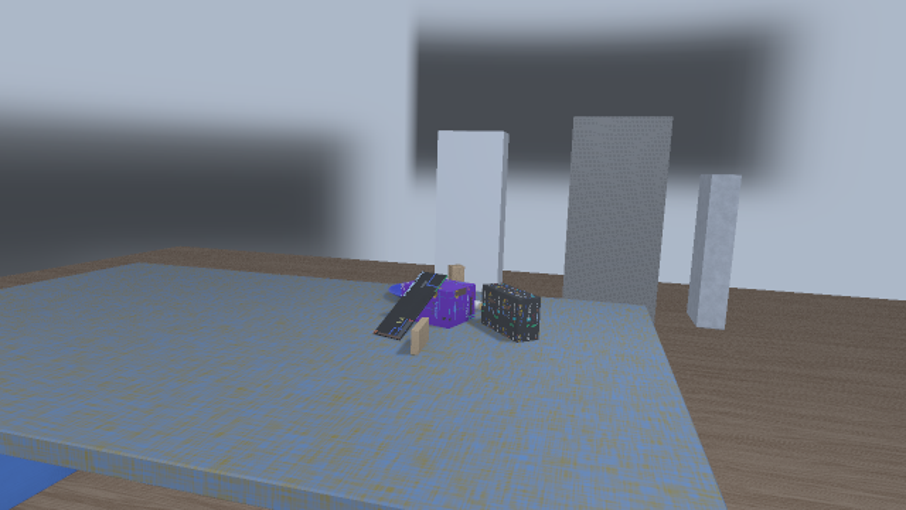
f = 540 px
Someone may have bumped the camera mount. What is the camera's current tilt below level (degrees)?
9
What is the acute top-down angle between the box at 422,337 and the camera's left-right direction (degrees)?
81
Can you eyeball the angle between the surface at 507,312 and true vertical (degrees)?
0
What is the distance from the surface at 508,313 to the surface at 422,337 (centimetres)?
17.0
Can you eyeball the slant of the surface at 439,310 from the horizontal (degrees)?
90
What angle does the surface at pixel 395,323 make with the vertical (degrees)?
58
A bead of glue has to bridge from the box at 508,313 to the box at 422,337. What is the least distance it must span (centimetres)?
13.9
